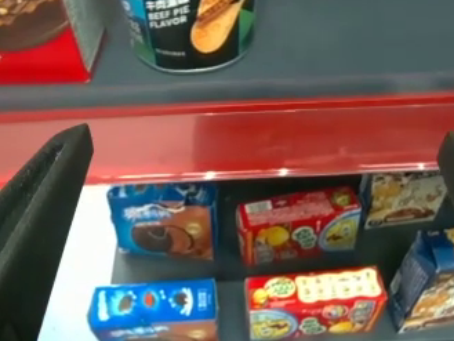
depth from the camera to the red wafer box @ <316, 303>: 48.3cm
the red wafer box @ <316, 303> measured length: 14.9cm
